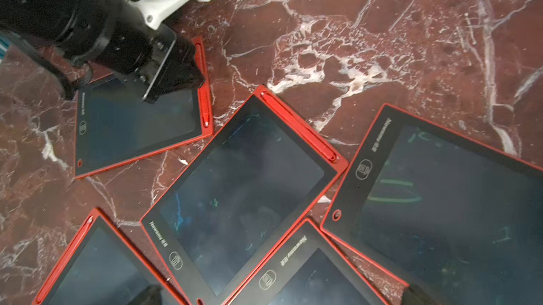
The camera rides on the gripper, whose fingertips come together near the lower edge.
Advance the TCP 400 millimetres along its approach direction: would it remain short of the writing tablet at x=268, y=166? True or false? False
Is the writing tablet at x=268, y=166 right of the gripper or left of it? Left
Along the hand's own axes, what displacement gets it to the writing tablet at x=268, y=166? 16 millimetres left; 43 millimetres down; 183 millimetres forward
